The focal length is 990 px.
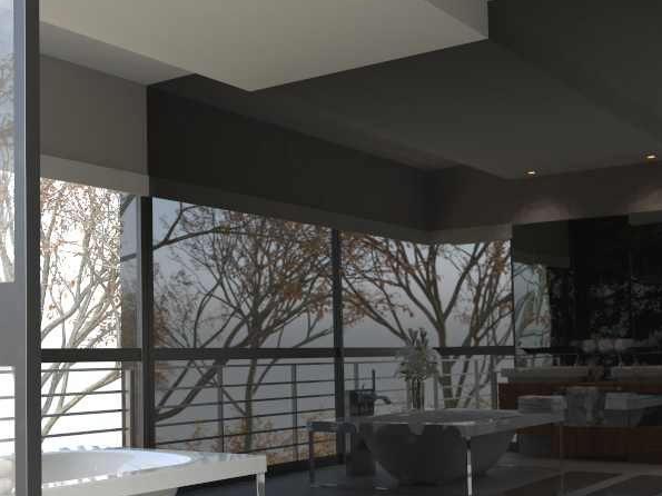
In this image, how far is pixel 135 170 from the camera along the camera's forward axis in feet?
23.0

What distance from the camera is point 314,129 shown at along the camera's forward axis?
250 inches

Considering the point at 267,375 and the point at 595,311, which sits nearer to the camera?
the point at 595,311

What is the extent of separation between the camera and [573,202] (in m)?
5.42

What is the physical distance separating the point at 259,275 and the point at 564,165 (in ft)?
6.90

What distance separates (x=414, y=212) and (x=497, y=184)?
21.0 inches

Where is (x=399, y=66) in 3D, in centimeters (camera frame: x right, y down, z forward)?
(41, -109, 606)

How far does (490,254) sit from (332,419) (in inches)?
56.5

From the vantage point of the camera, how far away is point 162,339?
22.7 ft

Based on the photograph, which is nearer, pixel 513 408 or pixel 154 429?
pixel 513 408

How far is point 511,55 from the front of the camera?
18.6ft

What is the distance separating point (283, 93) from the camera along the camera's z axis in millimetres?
6513

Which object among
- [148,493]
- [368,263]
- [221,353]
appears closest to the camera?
[148,493]

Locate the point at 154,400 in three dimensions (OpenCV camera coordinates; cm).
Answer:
(-126, 109, 692)

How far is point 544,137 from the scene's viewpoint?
5537 millimetres

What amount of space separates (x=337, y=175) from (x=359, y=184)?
18 cm

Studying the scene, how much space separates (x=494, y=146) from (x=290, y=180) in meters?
1.39

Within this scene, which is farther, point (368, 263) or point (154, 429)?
point (154, 429)

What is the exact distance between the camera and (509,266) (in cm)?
558

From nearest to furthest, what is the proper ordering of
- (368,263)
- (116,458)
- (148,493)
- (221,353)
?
1. (148,493)
2. (116,458)
3. (368,263)
4. (221,353)

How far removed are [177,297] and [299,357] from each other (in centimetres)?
112

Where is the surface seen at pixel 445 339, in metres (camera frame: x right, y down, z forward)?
(0.66, 0.53, 5.75)

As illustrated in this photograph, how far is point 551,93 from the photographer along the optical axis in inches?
218
